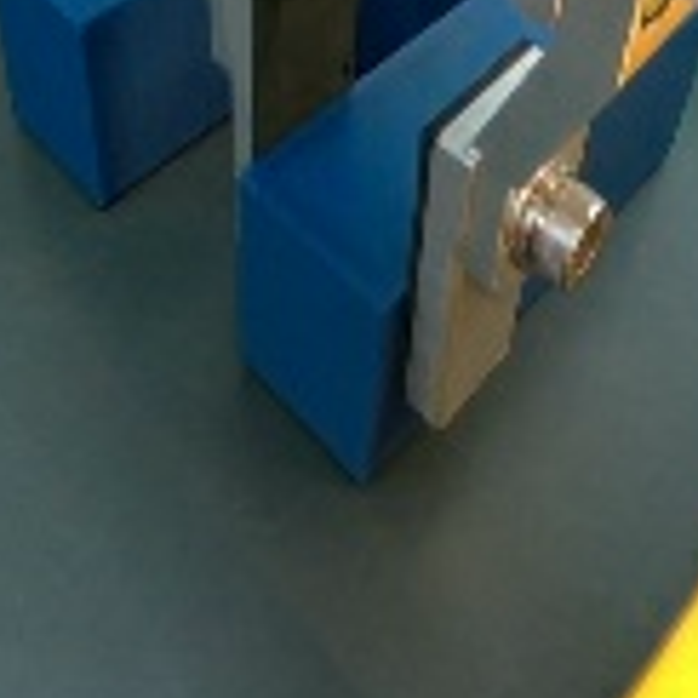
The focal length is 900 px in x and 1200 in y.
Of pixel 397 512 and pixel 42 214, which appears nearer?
pixel 397 512

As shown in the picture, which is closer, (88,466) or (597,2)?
(597,2)

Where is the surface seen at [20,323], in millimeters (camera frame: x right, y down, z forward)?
(-60, -3, 161)

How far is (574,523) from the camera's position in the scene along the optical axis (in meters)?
0.149

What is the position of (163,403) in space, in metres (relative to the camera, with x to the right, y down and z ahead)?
(-0.032, 0.007, 0.154)

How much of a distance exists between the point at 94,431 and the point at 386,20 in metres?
0.107

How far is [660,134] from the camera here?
195mm

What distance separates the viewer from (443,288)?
0.128m

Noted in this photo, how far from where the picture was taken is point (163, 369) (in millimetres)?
159

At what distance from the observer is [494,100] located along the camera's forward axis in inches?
4.88

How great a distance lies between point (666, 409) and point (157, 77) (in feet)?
0.357

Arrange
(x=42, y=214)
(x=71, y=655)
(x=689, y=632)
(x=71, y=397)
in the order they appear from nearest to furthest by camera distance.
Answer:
1. (x=689, y=632)
2. (x=71, y=655)
3. (x=71, y=397)
4. (x=42, y=214)

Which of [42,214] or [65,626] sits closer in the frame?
[65,626]

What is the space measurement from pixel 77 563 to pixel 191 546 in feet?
0.059

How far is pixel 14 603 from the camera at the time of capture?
13.2 cm

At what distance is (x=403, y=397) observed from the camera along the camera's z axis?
0.148 meters

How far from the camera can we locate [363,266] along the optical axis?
0.139 m

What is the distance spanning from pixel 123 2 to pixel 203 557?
0.271 feet

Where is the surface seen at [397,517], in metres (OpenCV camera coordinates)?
(0.008, 0.021, 0.147)

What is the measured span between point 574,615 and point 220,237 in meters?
0.086

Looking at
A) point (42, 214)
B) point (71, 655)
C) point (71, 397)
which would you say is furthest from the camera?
point (42, 214)

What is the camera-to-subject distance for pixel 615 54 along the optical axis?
105mm

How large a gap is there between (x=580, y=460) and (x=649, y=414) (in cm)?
1.6
